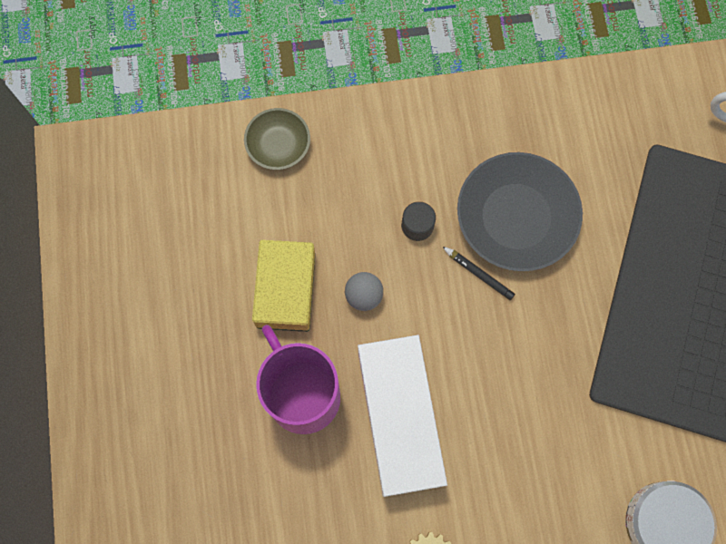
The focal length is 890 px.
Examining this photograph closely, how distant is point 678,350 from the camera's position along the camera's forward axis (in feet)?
3.173

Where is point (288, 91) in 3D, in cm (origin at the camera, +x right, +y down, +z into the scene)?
(-17.0, -41.0, 201.4)

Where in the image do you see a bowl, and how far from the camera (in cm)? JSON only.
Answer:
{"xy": [277, 139], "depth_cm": 103.7}

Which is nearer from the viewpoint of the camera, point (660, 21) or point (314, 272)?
point (314, 272)

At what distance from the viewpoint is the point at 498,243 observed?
1.006 metres

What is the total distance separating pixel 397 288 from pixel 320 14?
4.076 feet

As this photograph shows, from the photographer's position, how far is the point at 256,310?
0.948m

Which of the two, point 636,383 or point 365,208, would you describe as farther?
point 365,208

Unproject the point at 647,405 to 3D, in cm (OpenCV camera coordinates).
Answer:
(30.5, 14.3, 95.2)

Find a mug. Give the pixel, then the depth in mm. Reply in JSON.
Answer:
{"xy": [298, 386], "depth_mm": 963}

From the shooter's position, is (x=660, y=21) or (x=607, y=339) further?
(x=660, y=21)

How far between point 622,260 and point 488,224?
155 millimetres

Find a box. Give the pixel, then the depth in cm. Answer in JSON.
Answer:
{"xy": [401, 416], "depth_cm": 91.1}

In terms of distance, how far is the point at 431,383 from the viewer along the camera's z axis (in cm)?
96.9

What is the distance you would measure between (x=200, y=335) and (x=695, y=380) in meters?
0.541

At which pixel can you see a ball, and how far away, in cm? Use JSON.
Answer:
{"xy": [364, 291], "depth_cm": 95.1}

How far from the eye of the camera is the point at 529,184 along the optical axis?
3.356 feet

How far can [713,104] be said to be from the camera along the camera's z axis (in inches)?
39.64

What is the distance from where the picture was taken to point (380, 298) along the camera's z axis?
0.965m

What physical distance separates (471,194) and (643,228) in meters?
0.198

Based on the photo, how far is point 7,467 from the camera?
82.5 centimetres
